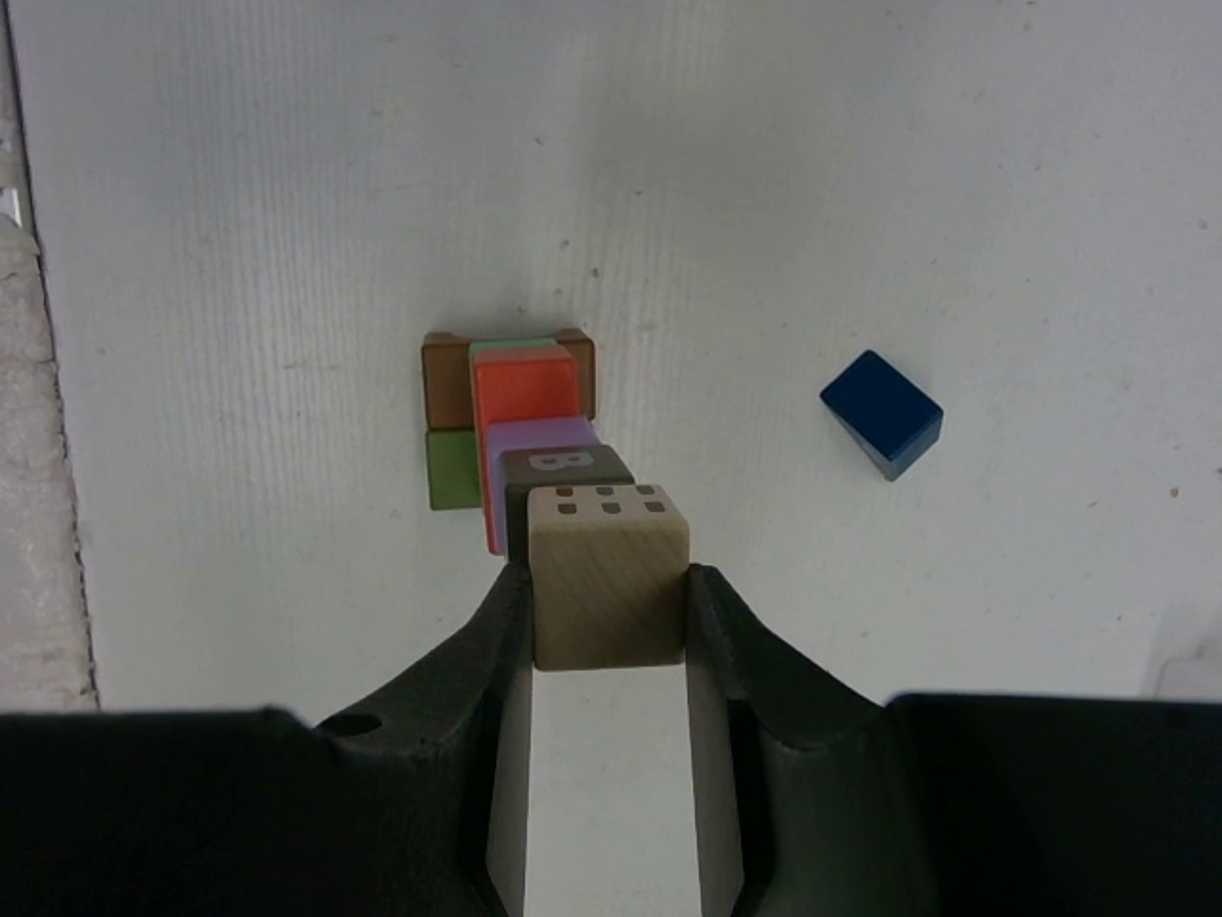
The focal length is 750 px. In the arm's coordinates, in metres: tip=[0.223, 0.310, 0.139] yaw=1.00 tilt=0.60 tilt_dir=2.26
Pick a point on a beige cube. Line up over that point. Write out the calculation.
Beige cube: at (608, 597)
Going straight down, the gripper lands at: (619, 560)
Error right in the image: about -0.004 m
Error up in the image: about -0.005 m
Image right, in the arm's axes = (cos(yaw), sin(yaw)) = (cos(1.00), sin(1.00)) = (0.540, 0.841)
Image up, in the arm's axes = (-sin(yaw), cos(yaw)) = (-0.841, 0.540)
Move = error right * image right + error up * image up = -0.004 * (0.540, 0.841) + (-0.005) * (-0.841, 0.540) = (0.002, -0.006) m
Goal = tip + move = (0.223, 0.310) + (0.002, -0.006) = (0.225, 0.304) m
Length of the move = sqrt(0.002^2 + (-0.006)^2) = 0.006 m
Lined up already (within 0.02 m)? 0.006 < 0.02, so yes
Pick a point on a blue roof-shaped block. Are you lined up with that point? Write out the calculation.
Blue roof-shaped block: at (883, 413)
Going straight down, the gripper lands at: (619, 560)
Error right in the image: about 0.137 m
Error up in the image: about -0.010 m (measured parallel to the ground, though from here the point appears above the landing spot)
Image right, in the arm's axes = (cos(yaw), sin(yaw)) = (cos(1.00), sin(1.00)) = (0.540, 0.841)
Image up, in the arm's axes = (-sin(yaw), cos(yaw)) = (-0.841, 0.540)
Move = error right * image right + error up * image up = 0.137 * (0.540, 0.841) + (-0.010) * (-0.841, 0.540) = (0.082, 0.110) m
Goal = tip + move = (0.223, 0.310) + (0.082, 0.110) = (0.305, 0.420) m
Length of the move = sqrt(0.082^2 + 0.110^2) = 0.137 m
Lined up (within 0.02 m)? 0.137 >= 0.02, so no
